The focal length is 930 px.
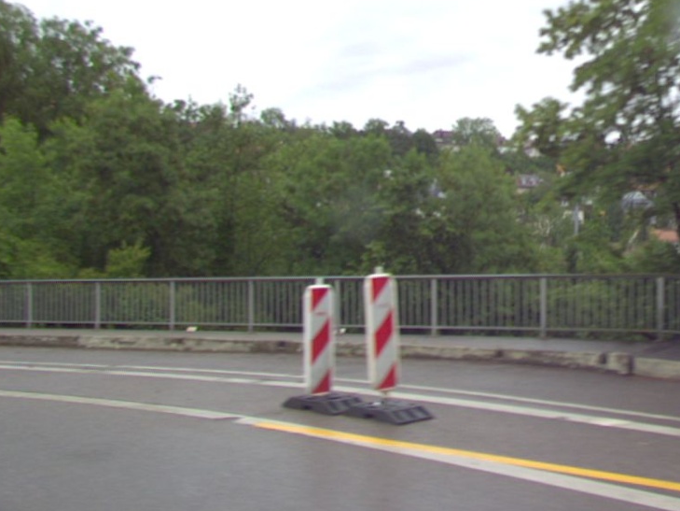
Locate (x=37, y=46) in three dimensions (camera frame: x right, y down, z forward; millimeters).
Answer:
(-20998, -14631, 72583)

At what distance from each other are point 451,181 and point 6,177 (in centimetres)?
2080

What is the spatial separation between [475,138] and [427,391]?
37.3 m

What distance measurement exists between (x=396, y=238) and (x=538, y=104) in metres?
26.5

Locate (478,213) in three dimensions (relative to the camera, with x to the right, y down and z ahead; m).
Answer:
(6.30, -1.85, 41.63)

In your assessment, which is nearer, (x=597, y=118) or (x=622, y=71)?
(x=622, y=71)

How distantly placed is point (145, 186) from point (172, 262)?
5044 mm

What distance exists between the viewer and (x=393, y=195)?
137 ft

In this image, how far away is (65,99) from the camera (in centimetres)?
6928

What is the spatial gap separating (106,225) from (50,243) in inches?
154

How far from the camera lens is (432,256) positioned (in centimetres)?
4095

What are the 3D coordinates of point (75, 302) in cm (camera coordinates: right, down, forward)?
(-908, 160, 3560)

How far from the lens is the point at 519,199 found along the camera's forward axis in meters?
42.9

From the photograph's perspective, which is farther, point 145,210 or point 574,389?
point 145,210

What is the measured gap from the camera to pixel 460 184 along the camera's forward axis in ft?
132

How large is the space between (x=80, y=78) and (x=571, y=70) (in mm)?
58072

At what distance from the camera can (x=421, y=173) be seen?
41681 mm

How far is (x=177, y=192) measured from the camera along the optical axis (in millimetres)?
41459

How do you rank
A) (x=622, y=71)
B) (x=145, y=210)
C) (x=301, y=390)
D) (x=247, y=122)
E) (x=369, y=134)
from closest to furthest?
(x=301, y=390), (x=622, y=71), (x=145, y=210), (x=369, y=134), (x=247, y=122)

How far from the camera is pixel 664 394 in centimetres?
920

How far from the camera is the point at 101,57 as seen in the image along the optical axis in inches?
2666

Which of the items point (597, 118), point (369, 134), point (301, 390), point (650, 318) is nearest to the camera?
point (301, 390)

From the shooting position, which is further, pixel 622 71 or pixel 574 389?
pixel 622 71
